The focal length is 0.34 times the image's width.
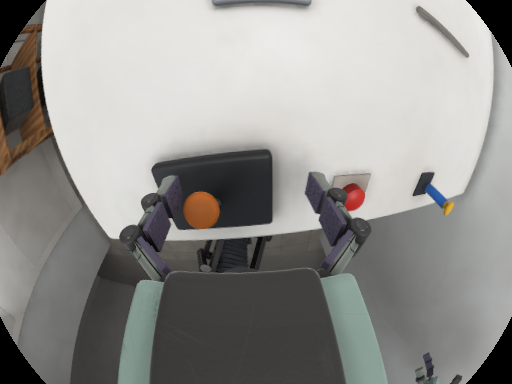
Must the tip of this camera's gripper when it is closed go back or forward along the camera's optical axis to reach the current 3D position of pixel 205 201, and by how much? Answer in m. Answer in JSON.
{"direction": "back", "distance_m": 0.021}

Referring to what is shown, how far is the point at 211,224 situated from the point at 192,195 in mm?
25

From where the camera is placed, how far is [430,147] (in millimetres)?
160

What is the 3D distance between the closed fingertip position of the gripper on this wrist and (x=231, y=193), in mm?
32

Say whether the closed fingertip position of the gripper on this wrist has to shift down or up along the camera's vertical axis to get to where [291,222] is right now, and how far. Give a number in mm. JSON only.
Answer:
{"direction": "down", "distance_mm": 47}

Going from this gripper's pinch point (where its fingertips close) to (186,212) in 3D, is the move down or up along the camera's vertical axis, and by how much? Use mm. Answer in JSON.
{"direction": "down", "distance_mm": 22}

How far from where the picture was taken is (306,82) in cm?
12.3

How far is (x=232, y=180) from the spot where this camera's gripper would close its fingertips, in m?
0.022

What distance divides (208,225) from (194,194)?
2.5 cm

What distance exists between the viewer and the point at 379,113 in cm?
13.7

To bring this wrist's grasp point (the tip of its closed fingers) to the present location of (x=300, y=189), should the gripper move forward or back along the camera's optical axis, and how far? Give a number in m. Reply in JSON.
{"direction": "forward", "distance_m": 0.050}

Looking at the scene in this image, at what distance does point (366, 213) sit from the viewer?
8.89 inches

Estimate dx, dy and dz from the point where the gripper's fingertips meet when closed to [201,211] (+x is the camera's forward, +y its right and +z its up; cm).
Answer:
(-2.1, -2.9, -2.1)

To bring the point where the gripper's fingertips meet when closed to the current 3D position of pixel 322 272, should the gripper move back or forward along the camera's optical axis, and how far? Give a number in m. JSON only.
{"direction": "back", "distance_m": 0.086}

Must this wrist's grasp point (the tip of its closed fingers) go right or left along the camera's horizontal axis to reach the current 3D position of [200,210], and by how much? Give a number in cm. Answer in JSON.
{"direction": "left", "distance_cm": 3.0}

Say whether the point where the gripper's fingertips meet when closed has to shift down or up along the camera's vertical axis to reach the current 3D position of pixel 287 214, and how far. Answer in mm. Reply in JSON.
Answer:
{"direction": "down", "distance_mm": 35}

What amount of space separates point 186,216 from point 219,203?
0.140 feet

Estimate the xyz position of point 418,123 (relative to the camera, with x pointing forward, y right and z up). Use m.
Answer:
(0.140, 0.214, 0.090)

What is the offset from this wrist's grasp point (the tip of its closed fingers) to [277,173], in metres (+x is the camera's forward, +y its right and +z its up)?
(0.036, 0.032, 0.012)

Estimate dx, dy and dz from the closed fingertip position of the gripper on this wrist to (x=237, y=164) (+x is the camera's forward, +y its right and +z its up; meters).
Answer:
(0.009, -0.006, 0.018)
